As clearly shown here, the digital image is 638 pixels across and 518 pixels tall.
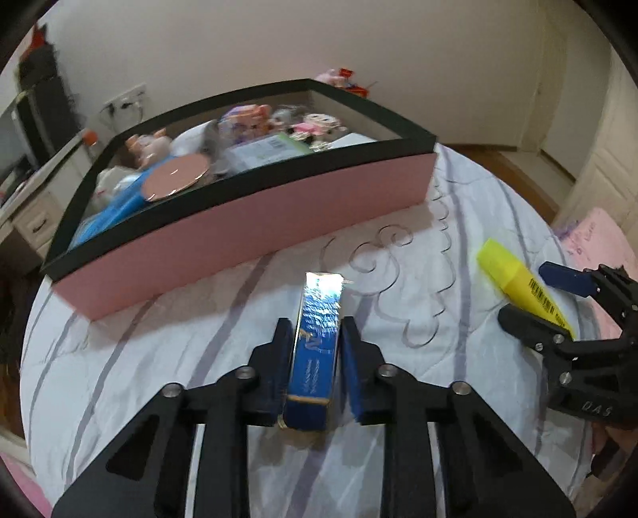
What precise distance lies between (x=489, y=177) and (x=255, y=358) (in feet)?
0.85

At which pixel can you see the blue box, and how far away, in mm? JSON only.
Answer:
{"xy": [317, 339], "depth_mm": 100}

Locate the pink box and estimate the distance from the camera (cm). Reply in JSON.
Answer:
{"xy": [255, 235], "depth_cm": 13.1}

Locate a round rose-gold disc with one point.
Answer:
(178,178)

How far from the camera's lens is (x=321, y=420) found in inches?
3.19

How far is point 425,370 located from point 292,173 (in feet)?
0.37

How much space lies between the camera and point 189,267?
0.12m

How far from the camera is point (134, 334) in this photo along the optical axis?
0.357ft

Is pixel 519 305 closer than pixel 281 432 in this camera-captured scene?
No

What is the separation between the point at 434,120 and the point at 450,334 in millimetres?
1942

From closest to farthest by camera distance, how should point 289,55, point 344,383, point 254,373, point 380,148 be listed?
point 254,373, point 344,383, point 380,148, point 289,55

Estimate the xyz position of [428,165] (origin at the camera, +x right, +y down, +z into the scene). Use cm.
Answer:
(7.9, -6.6, 14.5)

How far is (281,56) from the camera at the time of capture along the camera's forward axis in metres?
0.88

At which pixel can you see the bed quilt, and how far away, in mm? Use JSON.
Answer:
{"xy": [199, 359], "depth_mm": 104}

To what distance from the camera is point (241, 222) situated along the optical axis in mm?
122

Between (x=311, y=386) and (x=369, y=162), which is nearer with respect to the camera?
(x=311, y=386)

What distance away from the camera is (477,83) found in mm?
1237

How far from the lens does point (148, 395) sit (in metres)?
0.09

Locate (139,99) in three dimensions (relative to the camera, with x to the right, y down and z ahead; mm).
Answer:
(-830, -783, 751)

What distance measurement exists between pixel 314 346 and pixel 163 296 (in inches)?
3.71

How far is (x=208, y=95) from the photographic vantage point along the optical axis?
0.91m
